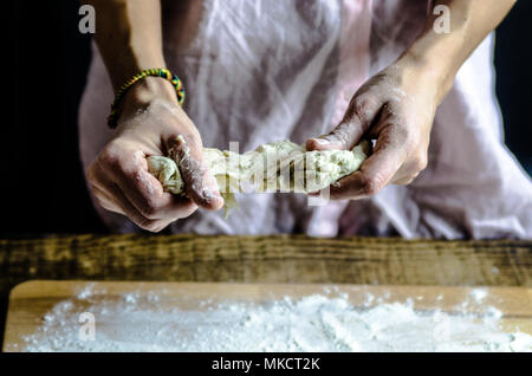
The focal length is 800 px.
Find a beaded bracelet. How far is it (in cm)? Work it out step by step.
Pixel: (135, 79)
Endpoints: (111, 105), (176, 76)
Span in the image = sqrt((176 - 111)^2 + (105 - 76)^2) = 71 px
True span ≈ 7.2 cm
Distance from the camera = focal length * true span / span in the image = 800 * 7.2 / 71 = 81.1 cm
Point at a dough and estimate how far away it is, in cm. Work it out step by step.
Pixel: (266, 169)
Endpoints: (153, 174), (365, 157)
Span in the image = sqrt((365 - 153)^2 + (174 - 157)^2) = 213 px
True span ≈ 20.2 cm
Distance from the camera = focal length * true span / span in the image = 800 * 20.2 / 213 = 75.9 cm
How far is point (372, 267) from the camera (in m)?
0.914
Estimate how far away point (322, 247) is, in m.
0.936
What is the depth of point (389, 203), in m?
0.955
